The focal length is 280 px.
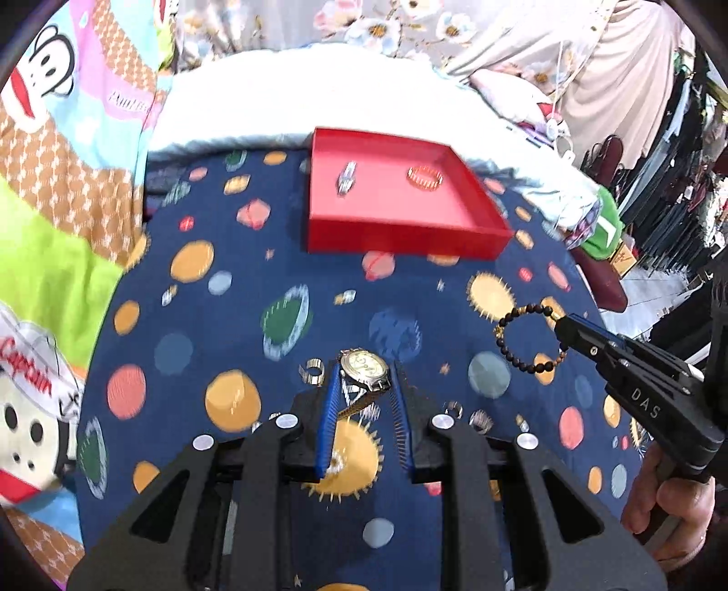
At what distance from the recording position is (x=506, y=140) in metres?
0.618

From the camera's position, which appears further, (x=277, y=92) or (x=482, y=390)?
(x=277, y=92)

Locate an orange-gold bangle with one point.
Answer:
(425, 177)

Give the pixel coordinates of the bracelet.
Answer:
[530,339]

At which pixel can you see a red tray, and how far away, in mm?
[401, 234], 285 mm

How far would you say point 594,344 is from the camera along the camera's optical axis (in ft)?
0.412

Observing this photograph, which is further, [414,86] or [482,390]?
[414,86]

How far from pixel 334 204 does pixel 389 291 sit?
14.2 cm

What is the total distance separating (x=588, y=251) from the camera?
98.2 cm

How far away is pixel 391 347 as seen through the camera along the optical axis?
246 mm

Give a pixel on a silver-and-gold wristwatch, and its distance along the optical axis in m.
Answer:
(365,369), 0.118 m

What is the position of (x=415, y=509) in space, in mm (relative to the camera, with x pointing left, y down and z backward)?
(-39, 167, -168)

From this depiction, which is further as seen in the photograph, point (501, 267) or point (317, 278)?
point (501, 267)

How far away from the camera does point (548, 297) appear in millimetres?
328

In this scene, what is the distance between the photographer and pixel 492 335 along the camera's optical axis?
27.4 centimetres

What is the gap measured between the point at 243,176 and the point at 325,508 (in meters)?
0.412

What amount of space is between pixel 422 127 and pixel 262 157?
0.327 m

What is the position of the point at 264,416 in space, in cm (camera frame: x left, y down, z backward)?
(7.7, 9.3, -19.2)

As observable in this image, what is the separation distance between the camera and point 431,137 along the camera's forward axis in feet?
1.539

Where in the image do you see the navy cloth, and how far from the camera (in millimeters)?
(227,318), 231 millimeters

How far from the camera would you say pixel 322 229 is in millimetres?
266

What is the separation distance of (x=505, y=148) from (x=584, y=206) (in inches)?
12.88
